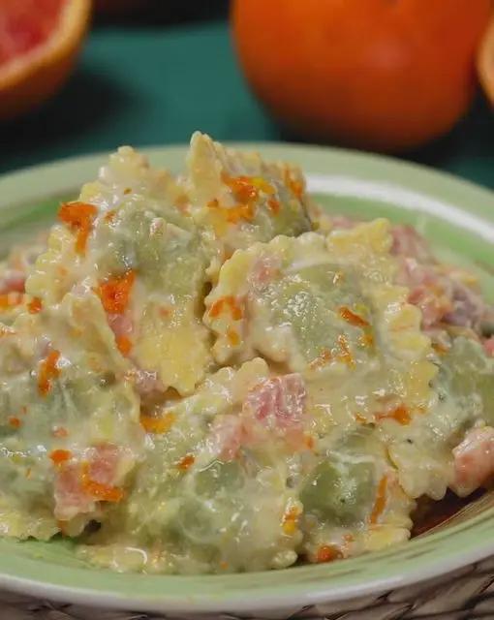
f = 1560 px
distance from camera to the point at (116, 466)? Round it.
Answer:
Approx. 31 centimetres.
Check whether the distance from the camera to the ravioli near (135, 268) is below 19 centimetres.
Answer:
Nope.
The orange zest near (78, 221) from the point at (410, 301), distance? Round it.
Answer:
Approx. 8 centimetres.
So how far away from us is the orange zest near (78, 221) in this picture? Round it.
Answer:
Approx. 33 centimetres.
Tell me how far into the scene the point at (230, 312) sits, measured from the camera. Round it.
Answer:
Approx. 32 centimetres.
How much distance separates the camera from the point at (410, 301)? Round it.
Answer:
Approx. 35 centimetres.
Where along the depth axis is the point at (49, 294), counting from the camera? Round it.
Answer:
Approx. 33 centimetres.
